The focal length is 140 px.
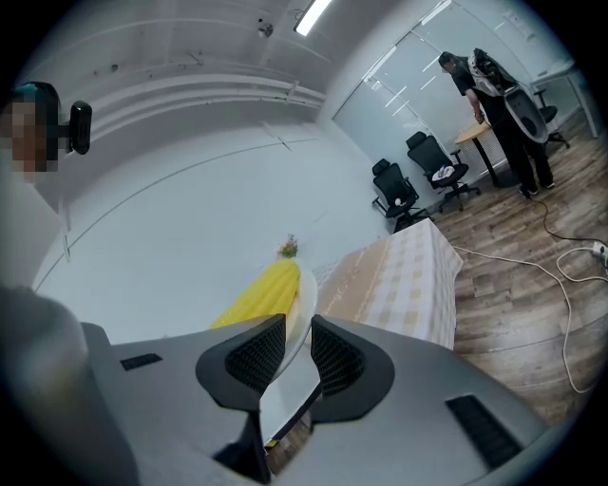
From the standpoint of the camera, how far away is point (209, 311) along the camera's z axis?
0.76m

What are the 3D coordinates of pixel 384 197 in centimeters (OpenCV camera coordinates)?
(145.5, -80.9, 227.0)

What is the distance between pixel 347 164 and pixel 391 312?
8.185ft

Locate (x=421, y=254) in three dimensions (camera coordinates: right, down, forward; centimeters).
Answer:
(38.7, 3.6, 38.6)

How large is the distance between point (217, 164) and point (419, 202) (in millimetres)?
2961

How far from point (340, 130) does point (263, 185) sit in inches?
81.47

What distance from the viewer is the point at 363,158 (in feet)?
7.38

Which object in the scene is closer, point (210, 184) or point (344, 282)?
point (344, 282)

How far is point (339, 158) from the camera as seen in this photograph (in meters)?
2.16

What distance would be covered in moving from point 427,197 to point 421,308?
2.63 metres

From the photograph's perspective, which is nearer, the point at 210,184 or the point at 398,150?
the point at 210,184

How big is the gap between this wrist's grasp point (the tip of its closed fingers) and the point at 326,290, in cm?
63.5

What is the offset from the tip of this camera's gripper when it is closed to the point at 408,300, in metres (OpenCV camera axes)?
(0.274, 0.090, 0.193)

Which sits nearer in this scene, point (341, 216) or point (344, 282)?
point (344, 282)

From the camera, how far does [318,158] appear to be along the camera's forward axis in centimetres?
187.0

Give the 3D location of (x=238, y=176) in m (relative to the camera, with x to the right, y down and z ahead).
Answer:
(-0.575, -0.619, 1.183)

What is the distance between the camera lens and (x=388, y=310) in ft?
1.06

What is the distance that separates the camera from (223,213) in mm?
1012

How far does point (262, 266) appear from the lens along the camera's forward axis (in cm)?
102.1

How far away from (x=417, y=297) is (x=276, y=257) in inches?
36.99

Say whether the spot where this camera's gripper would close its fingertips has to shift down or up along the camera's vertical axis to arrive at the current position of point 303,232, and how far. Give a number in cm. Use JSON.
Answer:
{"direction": "up", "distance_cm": 15.7}

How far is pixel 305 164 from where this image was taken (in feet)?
5.49

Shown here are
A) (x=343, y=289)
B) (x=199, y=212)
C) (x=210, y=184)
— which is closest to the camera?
(x=343, y=289)

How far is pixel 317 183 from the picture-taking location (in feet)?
5.39

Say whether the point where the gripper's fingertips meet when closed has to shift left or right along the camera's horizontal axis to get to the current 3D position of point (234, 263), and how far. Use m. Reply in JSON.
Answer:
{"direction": "left", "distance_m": 0.460}

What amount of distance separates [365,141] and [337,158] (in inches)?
24.86

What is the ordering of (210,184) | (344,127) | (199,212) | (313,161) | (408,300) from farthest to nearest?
1. (344,127)
2. (313,161)
3. (210,184)
4. (199,212)
5. (408,300)
